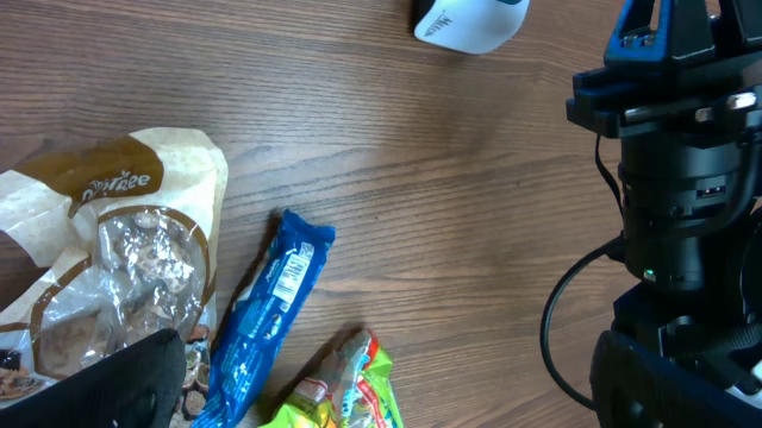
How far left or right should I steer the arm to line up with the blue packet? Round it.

3 inches to the left.

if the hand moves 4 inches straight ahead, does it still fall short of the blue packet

Yes.

